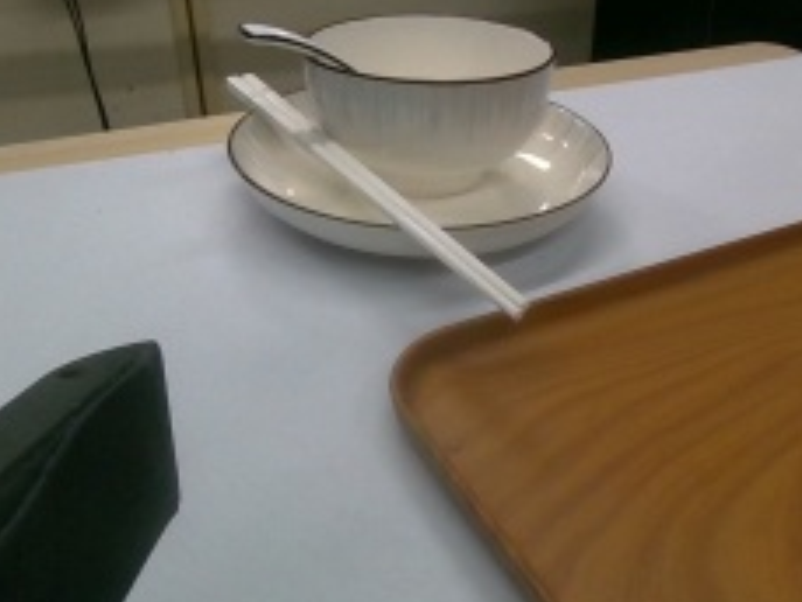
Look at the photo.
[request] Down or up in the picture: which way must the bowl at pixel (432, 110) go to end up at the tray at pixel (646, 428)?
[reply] down
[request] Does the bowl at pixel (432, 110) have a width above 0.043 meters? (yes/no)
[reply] yes
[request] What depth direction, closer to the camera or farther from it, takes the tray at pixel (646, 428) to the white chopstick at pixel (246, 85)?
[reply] farther
